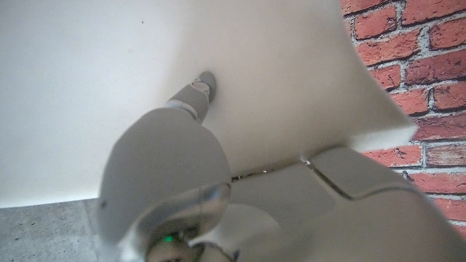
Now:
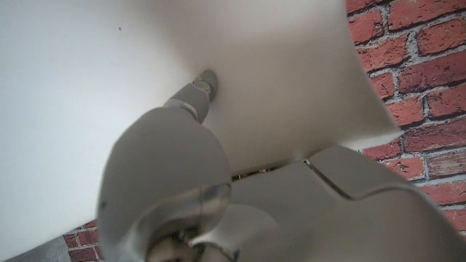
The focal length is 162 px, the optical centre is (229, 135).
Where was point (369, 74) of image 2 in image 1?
[377, 65]
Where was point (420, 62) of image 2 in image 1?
[430, 56]
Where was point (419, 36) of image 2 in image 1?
[432, 30]
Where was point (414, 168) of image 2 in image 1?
[412, 155]
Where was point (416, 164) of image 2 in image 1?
[415, 151]
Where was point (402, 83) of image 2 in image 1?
[409, 75]
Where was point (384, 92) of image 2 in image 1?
[389, 83]
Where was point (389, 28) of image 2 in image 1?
[402, 23]
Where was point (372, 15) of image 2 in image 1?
[386, 11]
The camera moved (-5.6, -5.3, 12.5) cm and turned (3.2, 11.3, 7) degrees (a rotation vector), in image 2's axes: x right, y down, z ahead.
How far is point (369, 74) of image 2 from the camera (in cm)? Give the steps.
Match in image 1: (377, 65)
Lens distortion: small, but non-square pixels can throw off triangulation
Depth ≈ 39.5 cm
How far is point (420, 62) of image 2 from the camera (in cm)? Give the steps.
Match in image 1: (430, 56)
Lens distortion: small, but non-square pixels can throw off triangulation
Depth ≈ 37.2 cm
